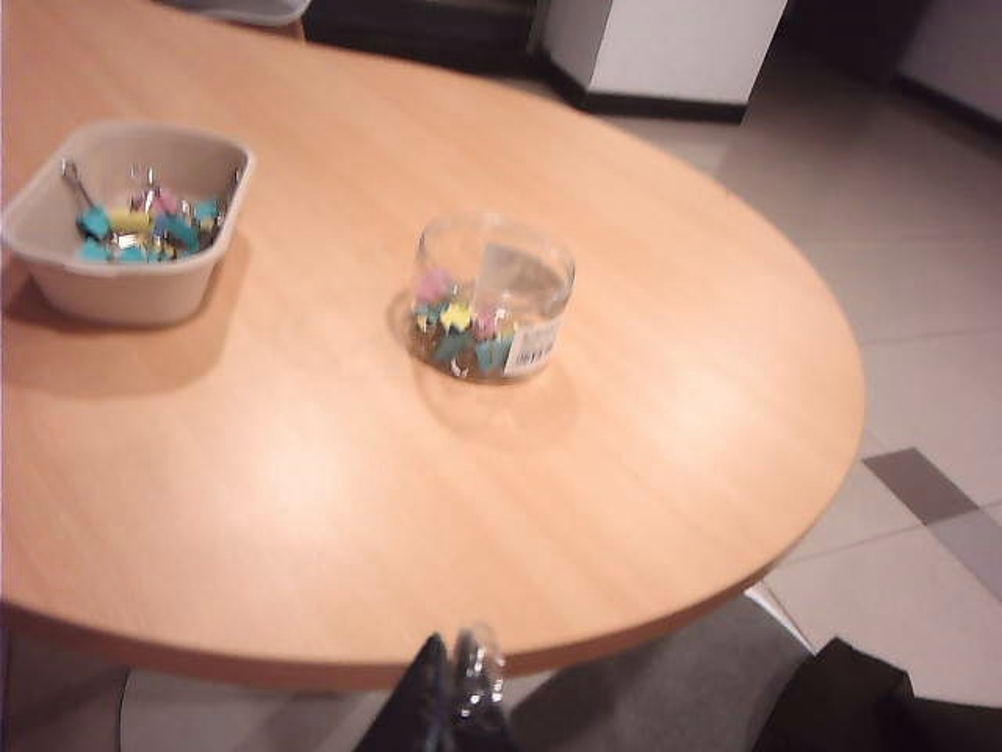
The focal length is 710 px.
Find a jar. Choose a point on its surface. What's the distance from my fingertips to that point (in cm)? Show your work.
Where the fingertips would meet: pixel (443, 651), depth: about 9.6 cm
Jar: pixel (493, 300), depth: about 41.8 cm
Forward = object depth - fingertip depth = 41.8 - 9.6 = 32.2 cm
Right of the fingertips: about -0.1 cm
Down from the fingertips: about -8.1 cm
Distance = sqrt(forward^2 + right^2 + down^2) = sqrt(32.2^2 + (-0.1)^2 + (-8.1)^2) = 33.2 cm
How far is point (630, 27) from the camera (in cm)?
313.3
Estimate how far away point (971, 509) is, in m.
1.613
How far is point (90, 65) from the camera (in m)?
0.685
